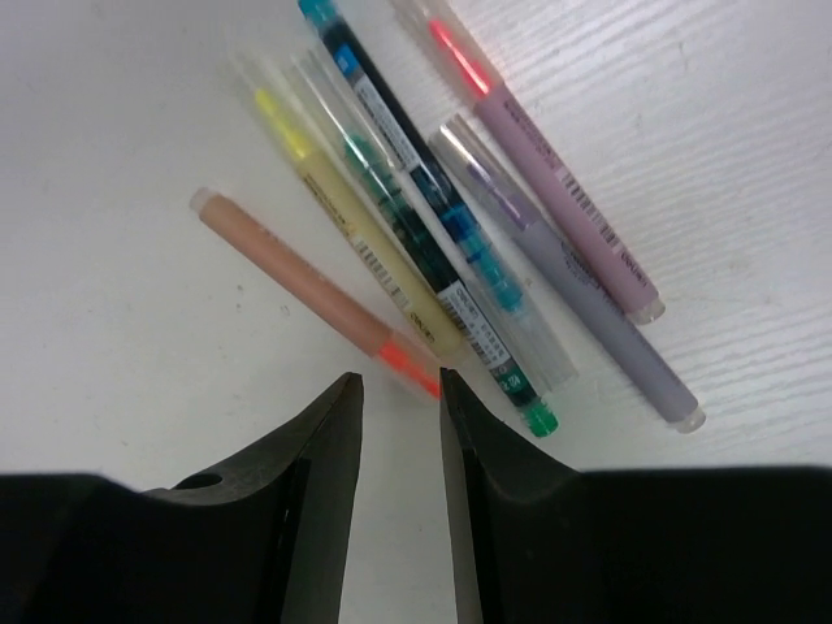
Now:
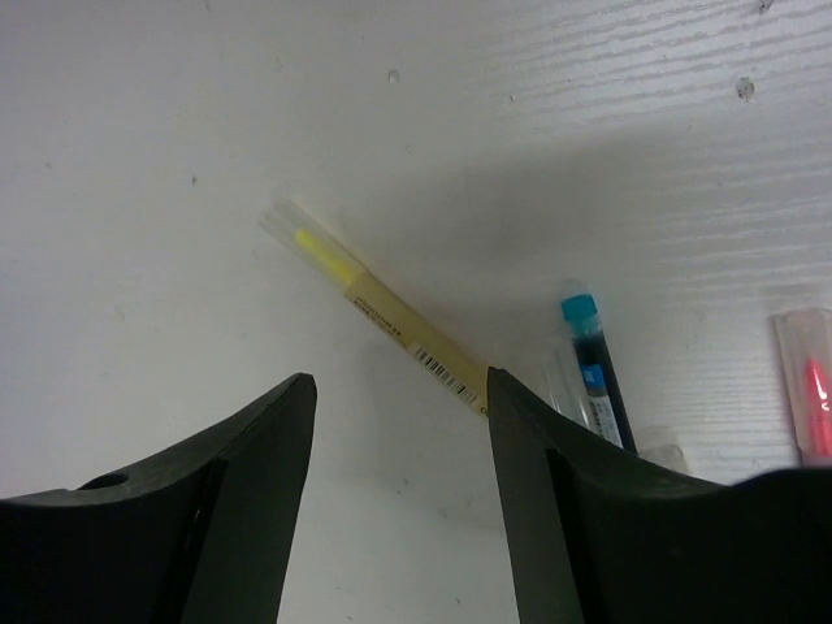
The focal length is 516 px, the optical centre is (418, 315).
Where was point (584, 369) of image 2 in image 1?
[337, 58]
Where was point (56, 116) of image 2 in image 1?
out of view
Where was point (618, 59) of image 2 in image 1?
out of view
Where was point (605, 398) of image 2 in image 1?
[364, 79]
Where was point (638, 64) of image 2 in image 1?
out of view
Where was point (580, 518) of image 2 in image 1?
on the gripper
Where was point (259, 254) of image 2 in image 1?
[28, 88]
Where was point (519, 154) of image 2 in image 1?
out of view
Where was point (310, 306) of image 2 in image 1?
[90, 125]
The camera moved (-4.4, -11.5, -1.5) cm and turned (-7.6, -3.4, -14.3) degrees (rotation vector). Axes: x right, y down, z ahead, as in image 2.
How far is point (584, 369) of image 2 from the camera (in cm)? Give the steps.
Same point in image 1: (337, 58)
Lens distortion: small
With the camera's turn undone = (337, 58) rotated by (7.6, 3.4, 14.3) degrees = (442, -42)
Parallax in y = -42 − 369 = -411 px
Pixels from centre = -42 − 315 = -357 px
Depth = (focal length × move down − pixels from centre × move ahead) / parallax = (516 × (-11.5) − (-357) × (-1.5)) / (-411) = (-5934 − 535.5) / (-411) = -6469.5 / (-411) = 15.7 cm
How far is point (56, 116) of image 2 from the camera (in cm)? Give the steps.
Same point in image 1: out of view, so can't triangulate
Depth ≈ 20.6 cm
